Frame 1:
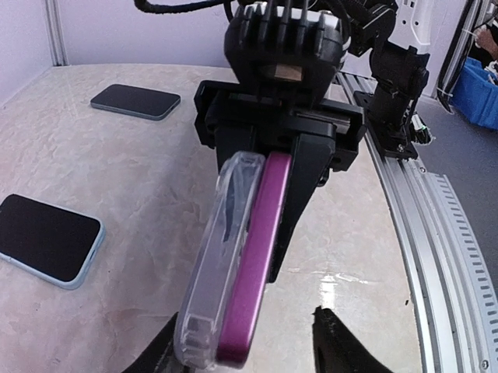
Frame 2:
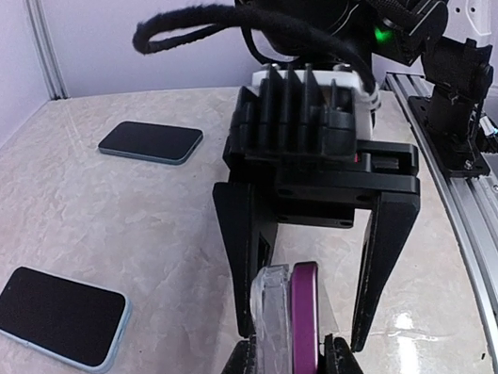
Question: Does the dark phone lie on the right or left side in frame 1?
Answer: left

